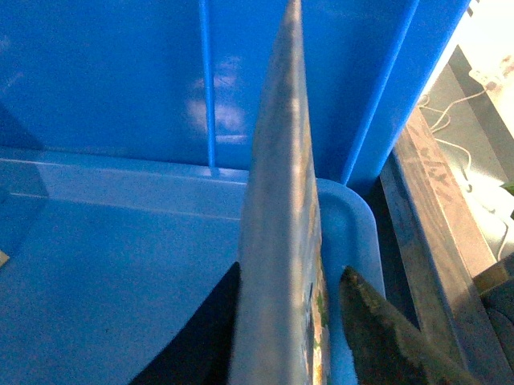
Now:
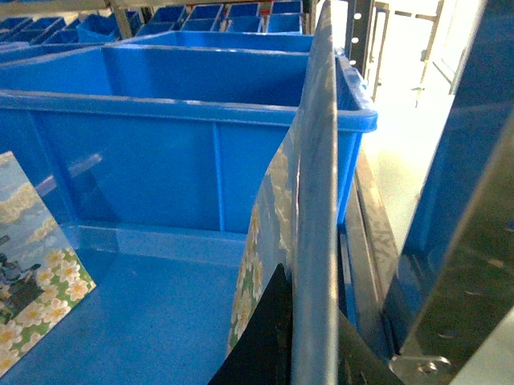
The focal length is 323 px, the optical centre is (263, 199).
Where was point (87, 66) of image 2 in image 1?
out of view
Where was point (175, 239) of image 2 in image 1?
[136, 179]
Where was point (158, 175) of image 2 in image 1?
[94, 66]
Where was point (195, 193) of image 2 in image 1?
[165, 102]
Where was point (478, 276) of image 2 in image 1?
out of view
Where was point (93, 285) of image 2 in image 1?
[4, 258]
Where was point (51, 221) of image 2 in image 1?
out of view
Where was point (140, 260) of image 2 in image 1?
[83, 210]
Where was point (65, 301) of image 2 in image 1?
out of view
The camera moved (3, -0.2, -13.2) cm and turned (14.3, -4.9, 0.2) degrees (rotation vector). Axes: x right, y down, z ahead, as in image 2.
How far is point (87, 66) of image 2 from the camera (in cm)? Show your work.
Same point in image 1: out of view, so can't triangulate
Depth by eye ≈ 57.0 cm
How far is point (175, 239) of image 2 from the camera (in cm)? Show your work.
Same point in image 1: (136, 179)
Lens distortion: small
Corrected for the turn = (136, 179) rotated by (-14.3, 4.9, -0.2) degrees = (165, 260)
Parallax in y = 260 - 239 = 21 px
Pixels from centre = 260 - 199 = 61 px
Depth = (focal length · move down - pixels from centre · move ahead) / parallax = (323 · (-0.2) - 61 · (-13.2)) / 21 = (-64.6 - (-805.2)) / 21 = 740.6 / 21 = 35.3 cm
